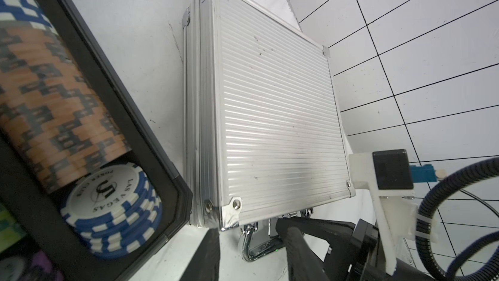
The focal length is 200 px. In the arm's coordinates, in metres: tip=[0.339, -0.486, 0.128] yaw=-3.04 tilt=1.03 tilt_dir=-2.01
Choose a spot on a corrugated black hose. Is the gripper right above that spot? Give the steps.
Corrugated black hose: at (456, 183)
Where the gripper would land: (247, 236)
Offset right in the image ≈ 0.149 m
Offset up in the image ≈ 0.026 m
Image right, in the arm's axes = (cos(yaw), sin(yaw)) = (cos(-3.04), sin(-3.04)) = (-0.995, -0.101)
Image up, in the arm's axes = (-sin(yaw), cos(yaw)) = (0.101, -0.995)
Move = offset right × image right + offset up × image up = 0.149 × (-0.995, -0.101) + 0.026 × (0.101, -0.995) = (-0.146, -0.041) m
New position = tip + move = (0.339, -0.486) + (-0.146, -0.041) = (0.193, -0.527) m
Length of the move = √((-0.146)² + (-0.041)²) = 0.152 m
Lined up (within 0.02 m)? 0.152 ≥ 0.02, so no
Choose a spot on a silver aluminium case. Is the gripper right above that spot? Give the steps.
Silver aluminium case: at (266, 157)
Where the gripper would land: (247, 236)
Offset right in the image ≈ 0.057 m
Offset up in the image ≈ 0.049 m
Image right, in the arm's axes = (cos(yaw), sin(yaw)) = (cos(-3.04), sin(-3.04)) = (-0.995, -0.101)
Image up, in the arm's axes = (-sin(yaw), cos(yaw)) = (0.101, -0.995)
Move = offset right × image right + offset up × image up = 0.057 × (-0.995, -0.101) + 0.049 × (0.101, -0.995) = (-0.052, -0.055) m
New position = tip + move = (0.339, -0.486) + (-0.052, -0.055) = (0.287, -0.541) m
Length of the move = √((-0.052)² + (-0.055)²) = 0.076 m
Lined up (within 0.02 m)? 0.076 ≥ 0.02, so no
